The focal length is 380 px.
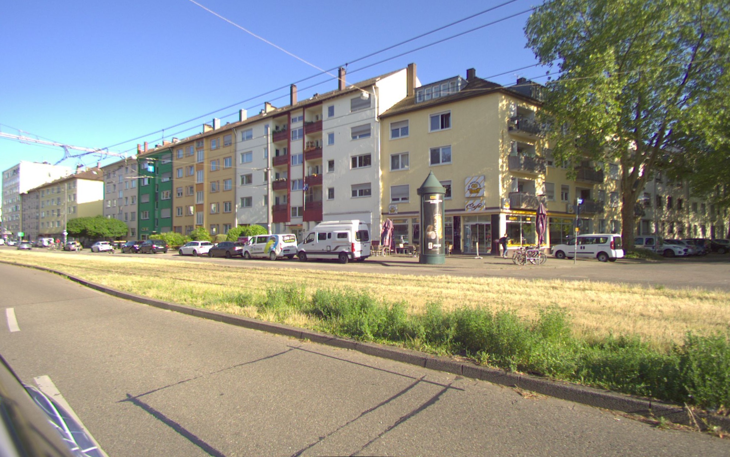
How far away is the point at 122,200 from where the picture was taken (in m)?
69.9

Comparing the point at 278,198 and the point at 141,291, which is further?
the point at 278,198

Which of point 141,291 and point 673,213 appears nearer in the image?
point 141,291

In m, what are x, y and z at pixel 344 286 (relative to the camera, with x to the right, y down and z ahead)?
(-0.43, 1.69, 11.09)

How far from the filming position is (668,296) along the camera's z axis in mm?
8401

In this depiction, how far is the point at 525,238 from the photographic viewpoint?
3239 cm

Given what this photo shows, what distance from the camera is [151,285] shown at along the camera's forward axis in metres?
11.5

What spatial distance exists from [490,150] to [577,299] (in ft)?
75.5

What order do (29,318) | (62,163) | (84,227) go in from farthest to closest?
1. (84,227)
2. (62,163)
3. (29,318)

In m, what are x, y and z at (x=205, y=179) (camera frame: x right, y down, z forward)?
(-21.38, -6.46, 52.84)

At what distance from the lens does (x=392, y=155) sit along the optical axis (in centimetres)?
3466

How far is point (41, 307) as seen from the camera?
8.87m

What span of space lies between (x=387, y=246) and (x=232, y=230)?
25.8 metres

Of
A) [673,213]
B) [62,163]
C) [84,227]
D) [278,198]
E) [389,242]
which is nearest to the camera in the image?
[62,163]

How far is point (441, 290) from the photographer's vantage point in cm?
997

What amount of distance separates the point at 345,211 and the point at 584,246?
20433mm

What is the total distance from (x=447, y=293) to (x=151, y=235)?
63.2 m

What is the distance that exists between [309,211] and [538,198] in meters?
22.0

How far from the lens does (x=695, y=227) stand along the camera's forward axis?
2114 inches

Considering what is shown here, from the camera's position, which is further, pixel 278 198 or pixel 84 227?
pixel 84 227

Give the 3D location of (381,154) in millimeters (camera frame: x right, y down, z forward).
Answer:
(2056, -6539, 35323)

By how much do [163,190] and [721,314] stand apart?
6619 centimetres

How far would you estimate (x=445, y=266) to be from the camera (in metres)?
21.5
